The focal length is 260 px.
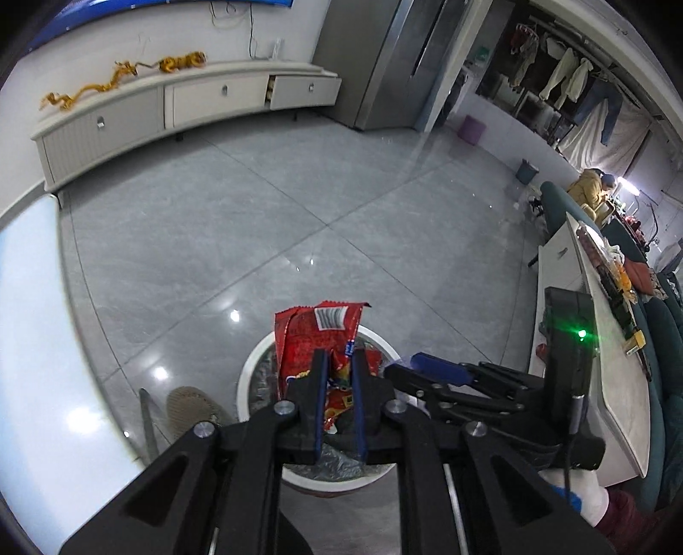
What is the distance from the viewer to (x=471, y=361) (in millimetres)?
737

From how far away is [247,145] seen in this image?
1.146m

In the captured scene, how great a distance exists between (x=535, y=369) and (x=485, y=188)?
1655 mm

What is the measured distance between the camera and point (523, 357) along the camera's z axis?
31.96 inches

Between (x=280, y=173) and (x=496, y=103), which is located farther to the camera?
(x=496, y=103)

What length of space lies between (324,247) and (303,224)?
124 millimetres

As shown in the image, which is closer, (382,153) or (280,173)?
(280,173)

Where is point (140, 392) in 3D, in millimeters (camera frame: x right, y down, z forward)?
(-436, 232, 421)

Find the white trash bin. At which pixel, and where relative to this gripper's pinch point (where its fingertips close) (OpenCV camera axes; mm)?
(247,374), offset (-114, 75, 175)

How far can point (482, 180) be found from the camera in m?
1.858

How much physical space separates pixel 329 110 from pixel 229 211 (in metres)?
1.330

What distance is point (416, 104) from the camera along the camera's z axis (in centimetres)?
183.6

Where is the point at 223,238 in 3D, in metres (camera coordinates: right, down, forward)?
(-0.361, -0.153, 0.759)

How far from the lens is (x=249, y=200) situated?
2.949 feet

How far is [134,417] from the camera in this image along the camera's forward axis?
1.309ft

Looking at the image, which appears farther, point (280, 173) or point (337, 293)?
point (280, 173)

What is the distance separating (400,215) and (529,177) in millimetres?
2730

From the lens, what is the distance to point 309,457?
0.063 metres
